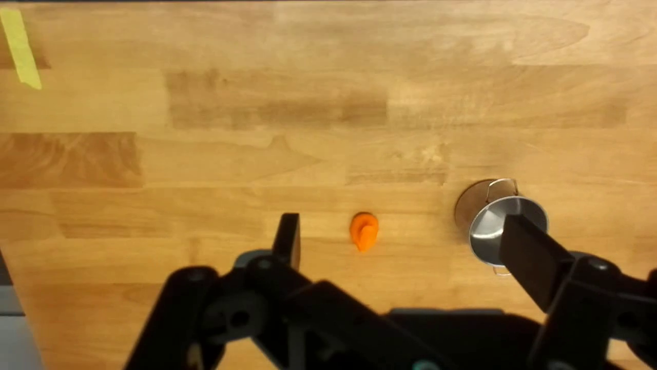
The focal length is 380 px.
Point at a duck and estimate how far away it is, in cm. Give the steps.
Location: (364, 233)
Opposite edges: (363, 211), (363, 252)
Size in pixels = 252 - 211 = 41 px
Physical size ≈ 5.4 cm
Distance = focal length * physical size / size in pixels = 380 * 5.4 / 41 = 50.0 cm
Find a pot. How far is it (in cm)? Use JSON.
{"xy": [485, 226], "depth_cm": 51.8}
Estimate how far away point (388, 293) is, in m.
0.569
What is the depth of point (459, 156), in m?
0.489
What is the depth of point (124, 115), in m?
0.478
